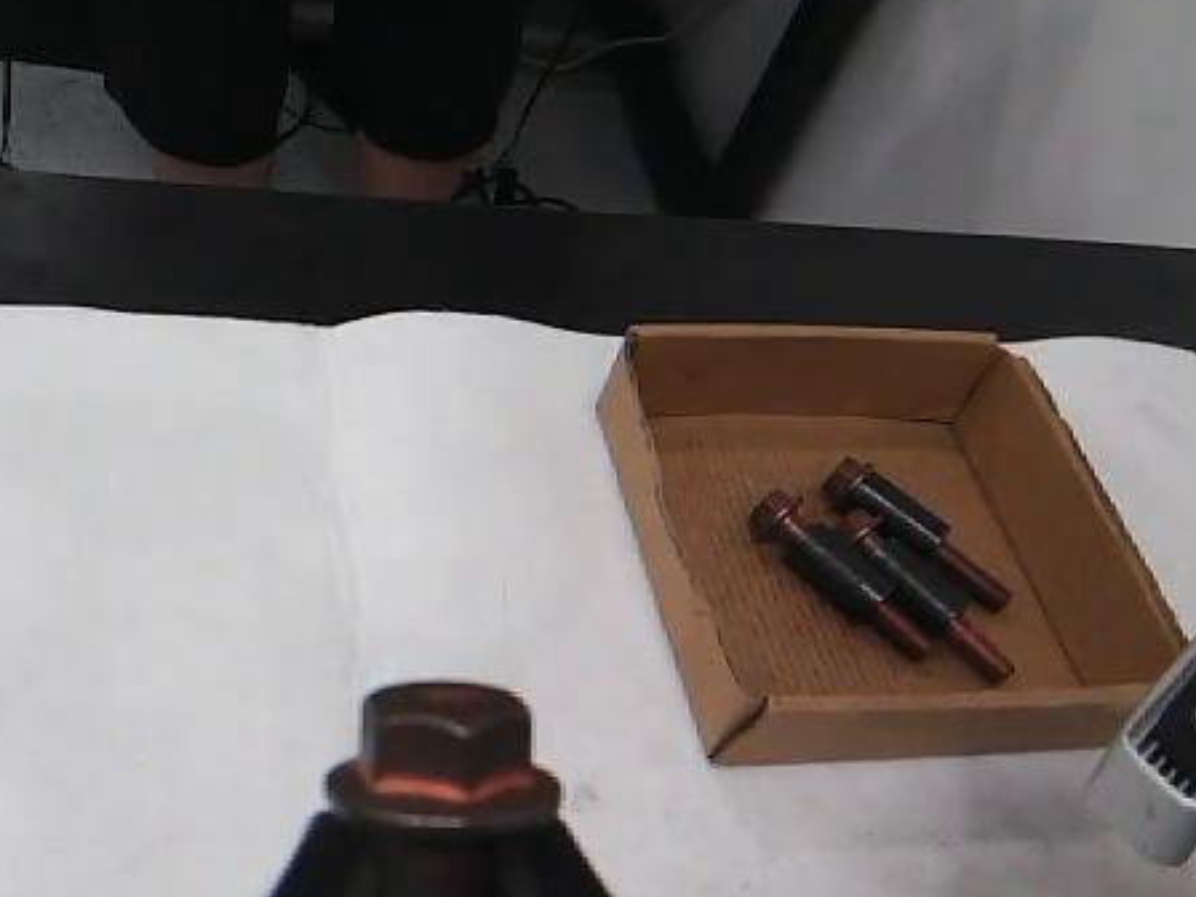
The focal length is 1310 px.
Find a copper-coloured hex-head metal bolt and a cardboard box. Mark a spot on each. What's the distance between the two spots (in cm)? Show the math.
Copper-coloured hex-head metal bolt: pixel (855, 487), depth ≈ 47.3 cm
Cardboard box: pixel (714, 412), depth ≈ 49.9 cm
Difference in the image plane ≈ 5.3 cm
Depth difference = 49.9 - 47.3 = 2.6 cm
Total distance = √(difference in the image plane² + depth difference²) = √(5.3² + 2.6²) = 5.9 cm
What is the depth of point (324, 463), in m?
0.445
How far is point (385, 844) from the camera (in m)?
0.105
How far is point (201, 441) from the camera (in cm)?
44.0
